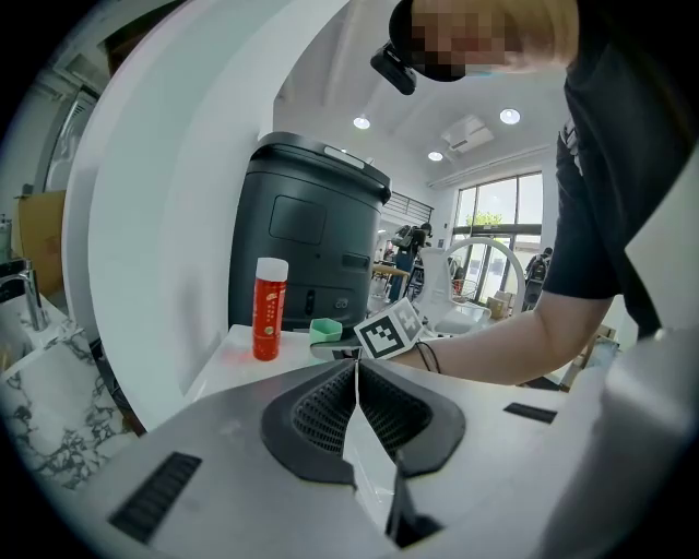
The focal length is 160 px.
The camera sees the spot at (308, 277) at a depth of 510 millimetres.
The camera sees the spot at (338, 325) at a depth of 356 millimetres.
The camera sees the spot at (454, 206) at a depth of 5512 millimetres.
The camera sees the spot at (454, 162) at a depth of 4788 millimetres.
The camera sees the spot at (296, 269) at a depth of 487 millimetres.
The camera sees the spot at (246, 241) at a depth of 413 millimetres.
